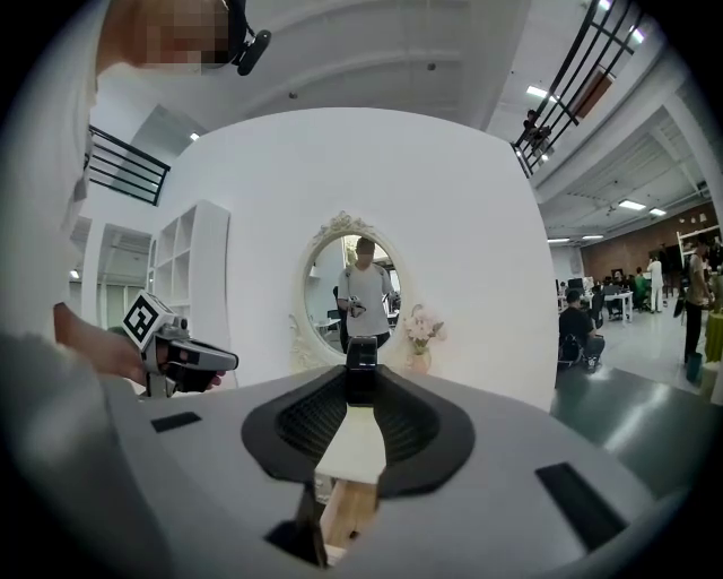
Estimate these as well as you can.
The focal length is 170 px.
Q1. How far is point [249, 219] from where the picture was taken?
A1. 90.9 centimetres

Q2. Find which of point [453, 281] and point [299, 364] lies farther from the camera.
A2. point [299, 364]

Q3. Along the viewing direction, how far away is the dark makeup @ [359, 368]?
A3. 10.2 centimetres

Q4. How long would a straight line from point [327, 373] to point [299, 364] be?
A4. 78.0 centimetres

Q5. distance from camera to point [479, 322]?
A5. 62.3 centimetres

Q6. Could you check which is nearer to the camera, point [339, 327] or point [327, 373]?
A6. point [327, 373]

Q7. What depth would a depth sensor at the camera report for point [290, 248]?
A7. 81.6 centimetres

